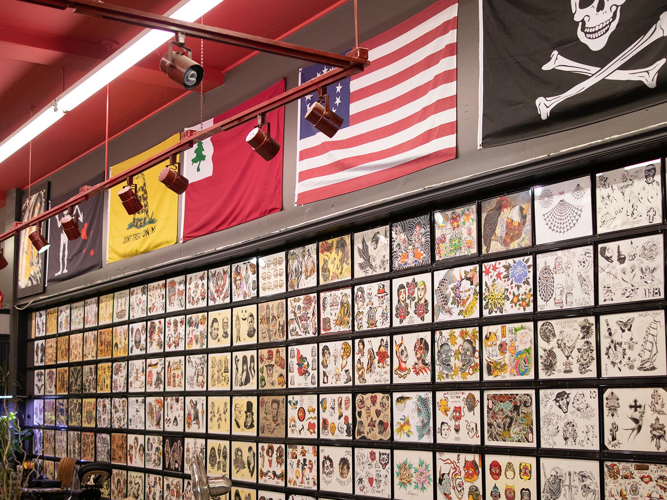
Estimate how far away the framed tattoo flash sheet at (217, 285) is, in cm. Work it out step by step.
Edges: (219, 267), (219, 304)
Physical size ≈ 32.8 cm
Size in pixels = 304 − 267 = 37 px
Focal length ≈ 770 px
Depth = focal length × physical size / size in pixels = 770 × 32.8 / 37 = 682.6 cm
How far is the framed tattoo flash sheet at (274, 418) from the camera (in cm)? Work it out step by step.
Edges: (272, 395), (272, 437)
Physical size ≈ 32.4 cm
Size in pixels = 437 − 395 = 42 px
Depth = focal length × physical size / size in pixels = 770 × 32.4 / 42 = 594.0 cm
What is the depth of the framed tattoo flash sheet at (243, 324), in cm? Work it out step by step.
Edges: (244, 305), (245, 344)
Physical size ≈ 32.1 cm
Size in pixels = √((245 − 244)² + (344 − 305)²) = 39 px
Depth = focal length × physical size / size in pixels = 770 × 32.1 / 39 = 633.8 cm
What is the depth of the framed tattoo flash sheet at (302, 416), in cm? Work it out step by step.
Edges: (302, 394), (302, 438)
Physical size ≈ 32.2 cm
Size in pixels = 438 − 394 = 44 px
Depth = focal length × physical size / size in pixels = 770 × 32.2 / 44 = 563.5 cm
